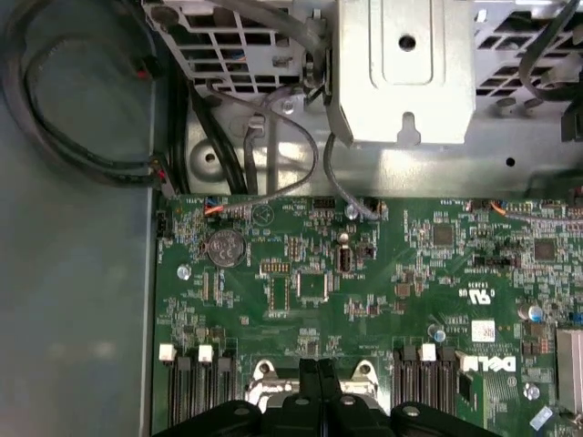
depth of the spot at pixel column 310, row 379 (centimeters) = 13.0
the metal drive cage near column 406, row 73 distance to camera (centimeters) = 12.6
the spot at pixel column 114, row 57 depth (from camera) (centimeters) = 15.9
